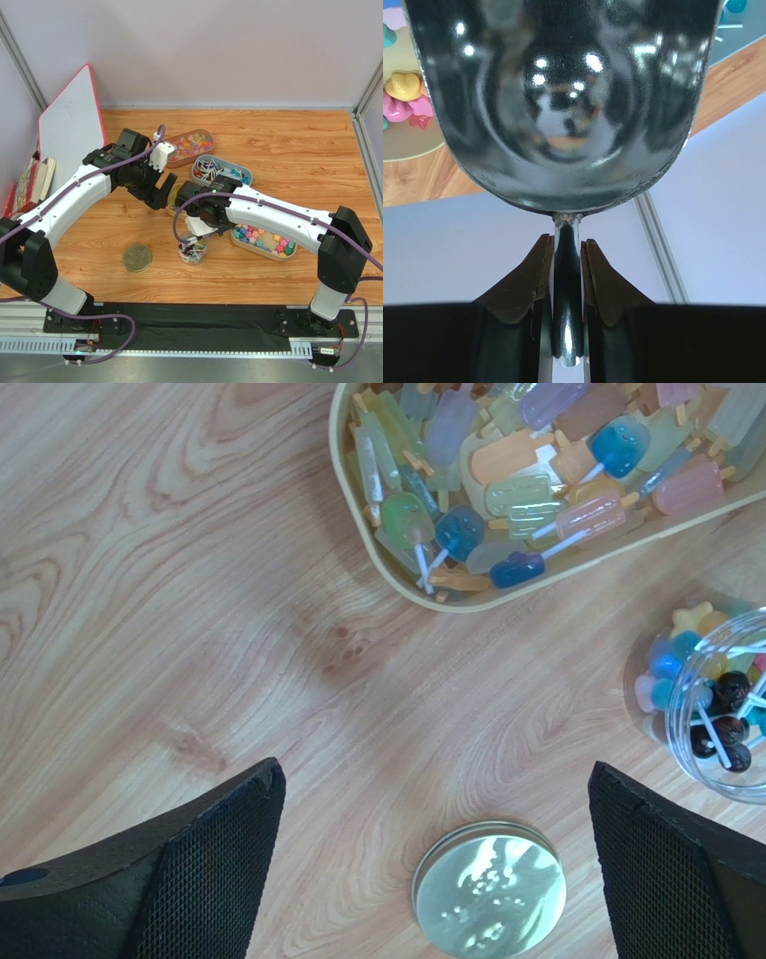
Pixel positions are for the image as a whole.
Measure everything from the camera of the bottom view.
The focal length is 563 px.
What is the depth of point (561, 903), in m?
0.313
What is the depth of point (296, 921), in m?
0.308
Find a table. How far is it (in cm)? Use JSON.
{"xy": [72, 578], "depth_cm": 24.2}
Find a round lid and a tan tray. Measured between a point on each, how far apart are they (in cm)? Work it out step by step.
Round lid: at (486, 890), depth ≈ 30.1 cm
Tan tray: at (339, 461), depth ≈ 21.7 cm
Offset across the image ≈ 20.5 cm
Depth offset = 30.1 - 21.7 = 8.4 cm
Distance = √(offset across the image² + depth offset²) = √(20.5² + 8.4²) = 22.2 cm
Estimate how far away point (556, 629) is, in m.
0.272
